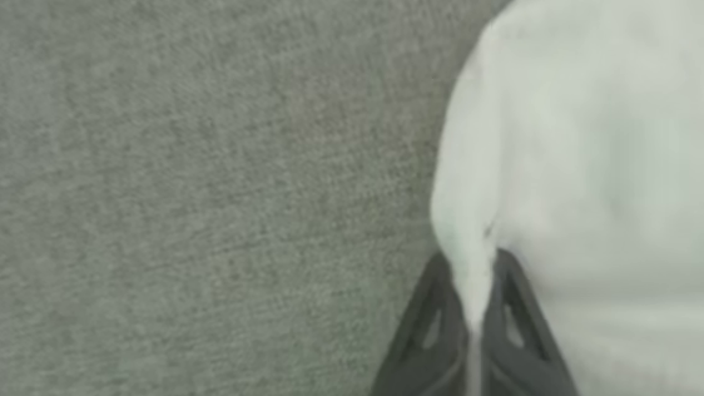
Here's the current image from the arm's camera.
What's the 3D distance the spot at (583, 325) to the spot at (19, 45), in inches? My estimate is 4.4 in.
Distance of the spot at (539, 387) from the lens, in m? Estimated at 0.071 m.
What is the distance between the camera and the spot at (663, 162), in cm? Approximately 9.0 cm.
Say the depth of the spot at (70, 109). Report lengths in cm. The camera is 11.8 cm from the spot at (70, 109).
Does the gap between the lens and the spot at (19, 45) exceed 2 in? Yep
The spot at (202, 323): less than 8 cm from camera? Nope
